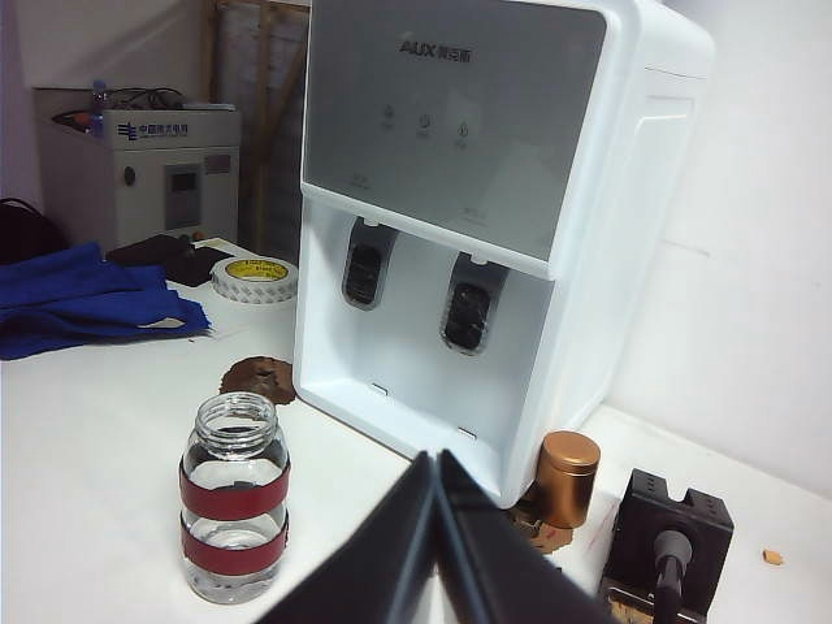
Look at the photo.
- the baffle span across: 0.031 meters.
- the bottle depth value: 0.339 meters.
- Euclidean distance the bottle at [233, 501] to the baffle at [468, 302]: 0.212 meters.
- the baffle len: 0.051 meters.
